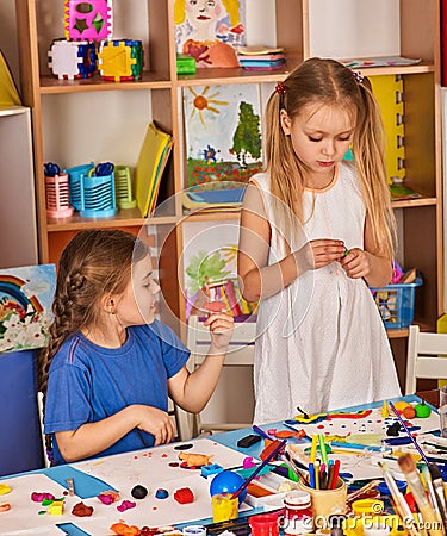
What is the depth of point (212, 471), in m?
2.56
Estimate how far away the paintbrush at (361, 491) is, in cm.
243.0
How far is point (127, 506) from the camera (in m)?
2.46
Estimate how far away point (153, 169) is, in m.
3.65
